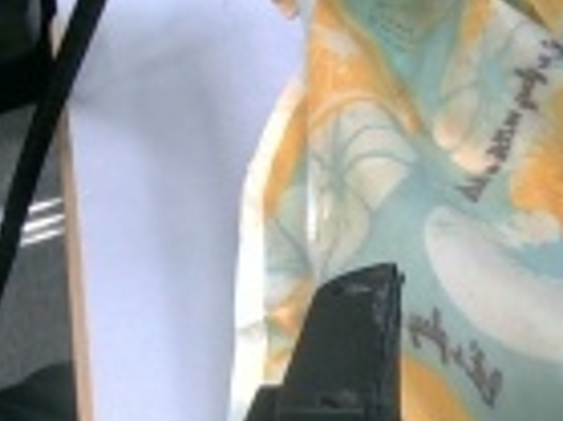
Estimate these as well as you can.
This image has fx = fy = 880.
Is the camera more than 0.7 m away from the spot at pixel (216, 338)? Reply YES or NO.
NO
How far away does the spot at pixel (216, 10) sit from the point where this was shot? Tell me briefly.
It's roughly 0.483 m from the lens.
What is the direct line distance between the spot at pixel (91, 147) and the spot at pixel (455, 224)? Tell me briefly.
roughly 0.272 m
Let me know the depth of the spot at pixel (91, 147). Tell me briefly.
0.423 m from the camera.
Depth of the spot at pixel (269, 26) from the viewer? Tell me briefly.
That's 0.461 m.
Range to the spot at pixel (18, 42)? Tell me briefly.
Roughly 0.423 m.
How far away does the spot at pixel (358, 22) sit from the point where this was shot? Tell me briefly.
Depth: 0.232 m.
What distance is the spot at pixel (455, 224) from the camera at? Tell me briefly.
It's about 0.180 m away.
